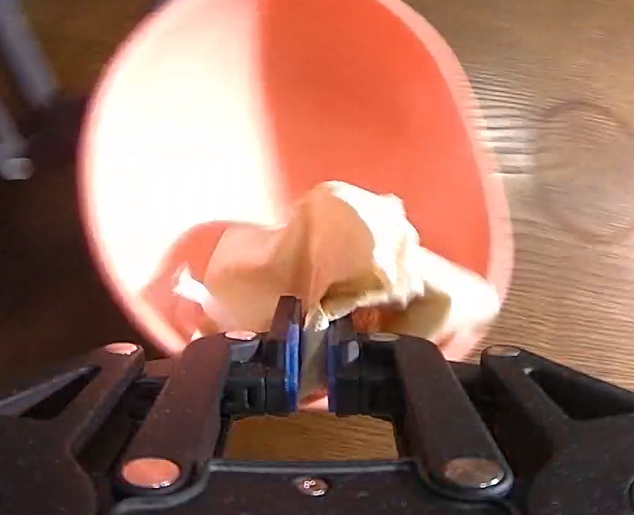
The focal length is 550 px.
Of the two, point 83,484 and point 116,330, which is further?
point 116,330

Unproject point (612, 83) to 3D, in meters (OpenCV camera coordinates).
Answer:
(0.162, -0.092, 0.257)

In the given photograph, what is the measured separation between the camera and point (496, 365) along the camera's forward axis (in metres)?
0.09

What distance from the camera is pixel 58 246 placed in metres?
0.23

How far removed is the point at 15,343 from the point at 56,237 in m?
0.05

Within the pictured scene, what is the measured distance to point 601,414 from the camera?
0.07m

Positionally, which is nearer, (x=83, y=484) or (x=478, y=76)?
(x=83, y=484)

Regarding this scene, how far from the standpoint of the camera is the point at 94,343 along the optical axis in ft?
0.72

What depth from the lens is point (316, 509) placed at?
56mm

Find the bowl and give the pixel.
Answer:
[311,74]

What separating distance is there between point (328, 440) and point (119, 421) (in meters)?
0.15

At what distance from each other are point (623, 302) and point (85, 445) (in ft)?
0.78

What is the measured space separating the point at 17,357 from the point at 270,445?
119 mm

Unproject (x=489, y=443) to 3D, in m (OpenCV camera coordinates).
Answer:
(0.022, 0.025, 0.066)

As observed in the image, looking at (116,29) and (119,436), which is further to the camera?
(116,29)

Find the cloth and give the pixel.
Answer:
[348,235]

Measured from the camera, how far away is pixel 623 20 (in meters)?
0.27

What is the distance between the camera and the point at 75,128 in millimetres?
248

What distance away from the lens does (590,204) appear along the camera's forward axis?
9.43 inches
